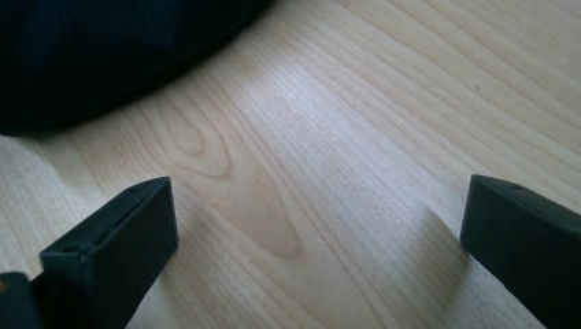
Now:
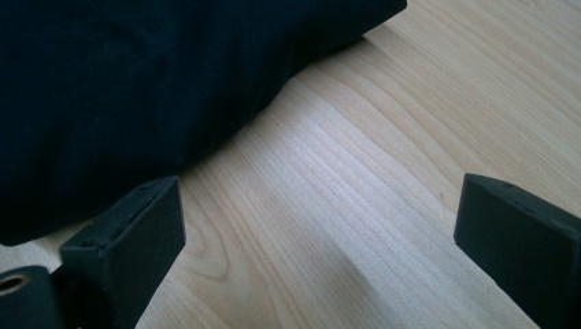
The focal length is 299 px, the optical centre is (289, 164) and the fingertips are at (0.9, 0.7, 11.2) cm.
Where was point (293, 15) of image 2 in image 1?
out of view
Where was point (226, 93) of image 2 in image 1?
out of view
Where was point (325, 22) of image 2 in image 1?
out of view
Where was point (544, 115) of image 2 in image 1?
out of view
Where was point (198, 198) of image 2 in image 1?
[195, 100]
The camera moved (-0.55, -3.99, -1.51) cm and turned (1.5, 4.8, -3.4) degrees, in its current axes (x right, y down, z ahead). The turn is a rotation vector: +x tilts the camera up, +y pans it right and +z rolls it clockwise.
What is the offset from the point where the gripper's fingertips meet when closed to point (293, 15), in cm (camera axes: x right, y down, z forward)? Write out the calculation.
Match in image 1: out of view, so can't triangulate
Depth ~ 13.0 cm
Right of the camera = (x - centre x) * depth / focal length = (293 - 289) * 13.0 / 299 = 0.2 cm
Down from the camera = (y - centre y) * depth / focal length = (15 - 164) * 13.0 / 299 = -6.5 cm
From the fingertips = (right, down, depth) - fingertips = (0.2, -6.5, 13.0) - (0.9, 0.7, 11.2) = (-0.7, -7.2, 1.8) cm
Is that point where the fingertips would close? no
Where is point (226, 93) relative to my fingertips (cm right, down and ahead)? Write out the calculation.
Match in image 1: out of view, so can't triangulate
Depth ~ 12.0 cm
Right of the camera = (x - centre x) * depth / focal length = (226 - 289) * 12.0 / 299 = -2.5 cm
Down from the camera = (y - centre y) * depth / focal length = (93 - 164) * 12.0 / 299 = -2.8 cm
From the fingertips = (right, down, depth) - fingertips = (-2.5, -2.8, 12.0) - (0.9, 0.7, 11.2) = (-3.4, -3.5, 0.8) cm
Is that point where the fingertips would close? no
